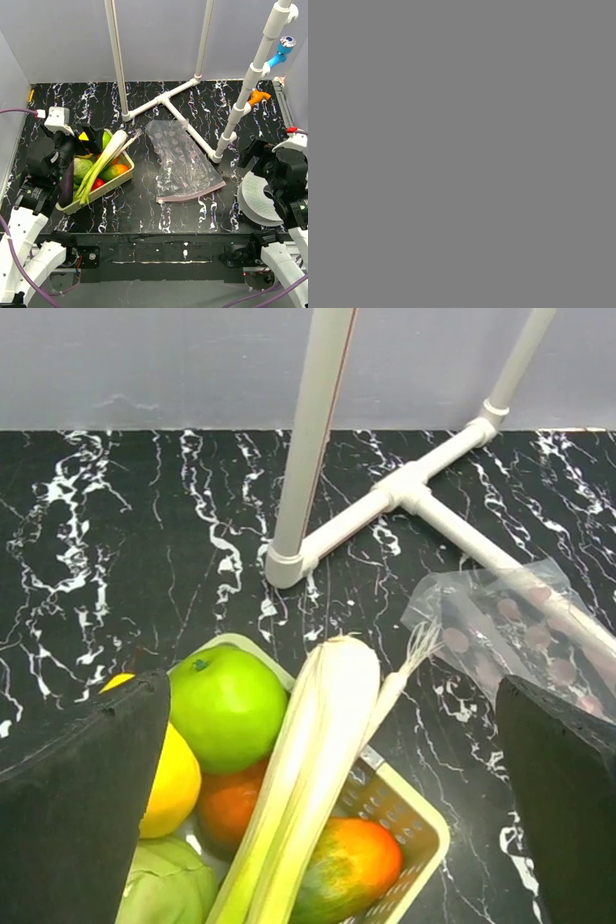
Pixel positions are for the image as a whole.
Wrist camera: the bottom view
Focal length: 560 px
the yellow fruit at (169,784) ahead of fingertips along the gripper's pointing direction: 39 millimeters.
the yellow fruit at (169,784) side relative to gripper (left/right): Left.
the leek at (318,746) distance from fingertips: 171 millimeters.
